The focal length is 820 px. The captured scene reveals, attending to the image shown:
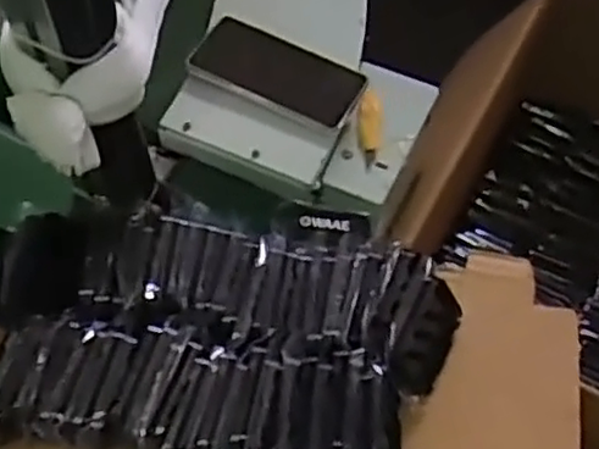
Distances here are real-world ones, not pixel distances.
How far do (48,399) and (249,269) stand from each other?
0.177 metres

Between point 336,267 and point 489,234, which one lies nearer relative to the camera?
point 336,267

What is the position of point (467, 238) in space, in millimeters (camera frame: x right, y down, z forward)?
(232, 19, 1128)

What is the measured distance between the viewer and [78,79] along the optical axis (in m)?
0.541

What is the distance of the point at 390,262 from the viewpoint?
658 millimetres

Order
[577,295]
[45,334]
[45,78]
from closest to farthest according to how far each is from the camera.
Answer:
[45,78]
[45,334]
[577,295]

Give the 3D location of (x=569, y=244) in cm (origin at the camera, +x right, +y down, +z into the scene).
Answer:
(35.2, 2.6, 106.2)

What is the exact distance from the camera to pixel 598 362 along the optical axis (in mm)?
1010

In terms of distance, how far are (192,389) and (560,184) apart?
0.690m

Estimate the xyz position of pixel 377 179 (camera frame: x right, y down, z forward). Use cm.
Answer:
(7.4, -4.2, 77.6)

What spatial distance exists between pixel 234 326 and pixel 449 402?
7.14 inches

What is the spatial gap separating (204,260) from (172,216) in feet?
0.165

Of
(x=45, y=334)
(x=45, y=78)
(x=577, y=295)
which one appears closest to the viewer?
(x=45, y=78)

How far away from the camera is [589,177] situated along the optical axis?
3.770 feet

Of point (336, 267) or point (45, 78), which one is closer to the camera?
point (45, 78)

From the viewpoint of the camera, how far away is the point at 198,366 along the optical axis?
61.7 cm

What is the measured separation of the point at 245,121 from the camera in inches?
30.59

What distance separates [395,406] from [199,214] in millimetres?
224

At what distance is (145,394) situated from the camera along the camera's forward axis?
1.992 feet

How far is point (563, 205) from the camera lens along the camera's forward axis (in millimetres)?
1106

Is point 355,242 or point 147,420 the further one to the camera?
point 355,242

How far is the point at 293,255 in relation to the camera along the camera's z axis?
2.174ft

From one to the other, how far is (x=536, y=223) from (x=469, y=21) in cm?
107.0
